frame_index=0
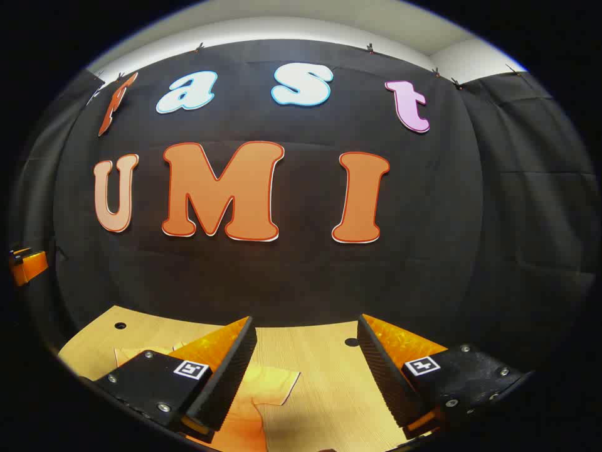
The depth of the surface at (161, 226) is 0.512 metres.
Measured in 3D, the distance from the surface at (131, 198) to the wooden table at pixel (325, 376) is 0.830 metres.
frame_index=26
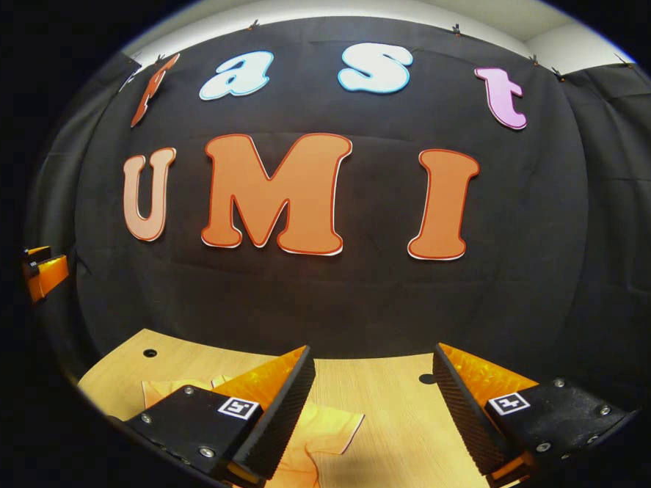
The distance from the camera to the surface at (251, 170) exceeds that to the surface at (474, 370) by 0.424 metres.
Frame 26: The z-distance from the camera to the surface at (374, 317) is 0.585 metres.
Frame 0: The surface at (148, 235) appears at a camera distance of 0.511 metres.
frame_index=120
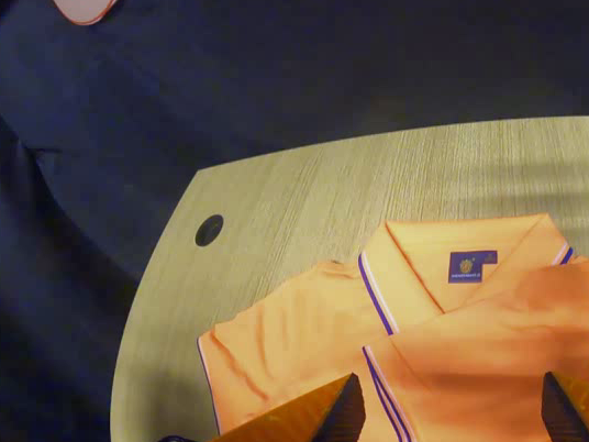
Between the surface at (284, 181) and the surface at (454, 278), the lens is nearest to the surface at (454, 278).
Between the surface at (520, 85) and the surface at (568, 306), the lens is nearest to the surface at (568, 306).
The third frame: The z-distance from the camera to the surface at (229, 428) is 0.282 metres.
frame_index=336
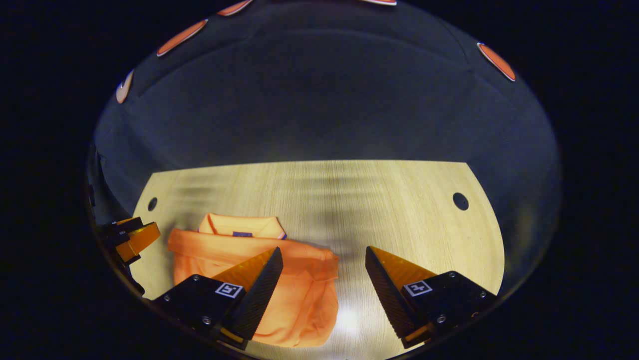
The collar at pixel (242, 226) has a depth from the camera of 0.256 metres.
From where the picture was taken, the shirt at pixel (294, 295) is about 0.183 metres away.
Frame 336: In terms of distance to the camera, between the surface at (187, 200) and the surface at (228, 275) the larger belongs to the surface at (187, 200).
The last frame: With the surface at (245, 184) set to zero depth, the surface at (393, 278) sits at -0.242 metres.
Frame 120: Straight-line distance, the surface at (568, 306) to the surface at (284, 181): 0.370 metres.
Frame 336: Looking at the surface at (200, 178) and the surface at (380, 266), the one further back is the surface at (200, 178).
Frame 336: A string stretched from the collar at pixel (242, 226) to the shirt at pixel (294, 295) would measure 0.160 metres.
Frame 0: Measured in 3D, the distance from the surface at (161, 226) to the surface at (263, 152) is 0.396 metres.
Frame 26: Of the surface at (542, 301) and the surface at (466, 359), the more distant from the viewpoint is the surface at (542, 301).
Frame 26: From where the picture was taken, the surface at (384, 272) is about 0.549 metres away.
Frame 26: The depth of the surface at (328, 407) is 0.414 metres.
